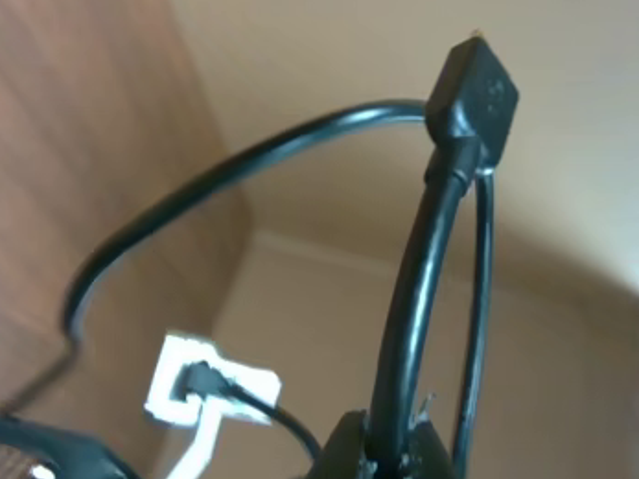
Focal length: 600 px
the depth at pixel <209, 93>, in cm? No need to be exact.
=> approximately 86 centimetres
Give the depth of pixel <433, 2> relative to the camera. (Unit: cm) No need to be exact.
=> approximately 60 centimetres
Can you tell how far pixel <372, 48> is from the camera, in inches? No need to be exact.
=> approximately 27 inches
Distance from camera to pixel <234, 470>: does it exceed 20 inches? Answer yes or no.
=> yes
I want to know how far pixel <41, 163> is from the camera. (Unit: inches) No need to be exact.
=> approximately 24 inches
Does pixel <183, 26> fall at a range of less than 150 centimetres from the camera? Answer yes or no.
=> yes
